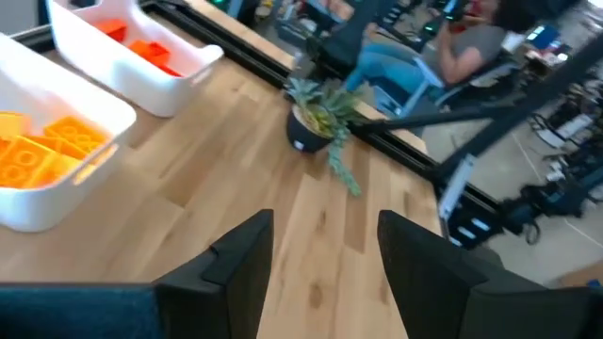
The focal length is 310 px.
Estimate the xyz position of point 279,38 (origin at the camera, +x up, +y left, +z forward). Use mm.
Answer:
(1072, 192, 2425)

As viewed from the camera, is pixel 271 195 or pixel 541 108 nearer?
pixel 271 195

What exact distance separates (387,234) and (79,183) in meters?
0.300

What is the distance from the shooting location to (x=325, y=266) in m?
0.426

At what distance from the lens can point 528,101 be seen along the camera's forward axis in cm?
57.1

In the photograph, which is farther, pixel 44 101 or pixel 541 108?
pixel 541 108

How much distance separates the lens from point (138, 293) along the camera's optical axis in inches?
1.38

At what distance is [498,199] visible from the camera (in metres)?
0.832

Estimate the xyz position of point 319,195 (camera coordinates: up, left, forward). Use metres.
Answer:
(-0.038, -0.027, 0.514)

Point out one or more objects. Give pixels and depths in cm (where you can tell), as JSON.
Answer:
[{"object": "orange bricks", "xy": [39, 154], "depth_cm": 28.6}, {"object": "person", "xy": [463, 47]}]

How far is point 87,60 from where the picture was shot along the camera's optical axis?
413mm

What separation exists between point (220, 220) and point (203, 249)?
0.148 ft

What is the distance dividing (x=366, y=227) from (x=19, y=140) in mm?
459

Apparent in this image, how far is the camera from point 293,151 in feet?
1.818

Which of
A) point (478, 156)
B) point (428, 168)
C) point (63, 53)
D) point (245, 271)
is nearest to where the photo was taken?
point (245, 271)

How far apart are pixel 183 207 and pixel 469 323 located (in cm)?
36.4

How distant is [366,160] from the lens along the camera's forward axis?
25.79 inches

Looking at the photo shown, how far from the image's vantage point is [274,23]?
8.036ft
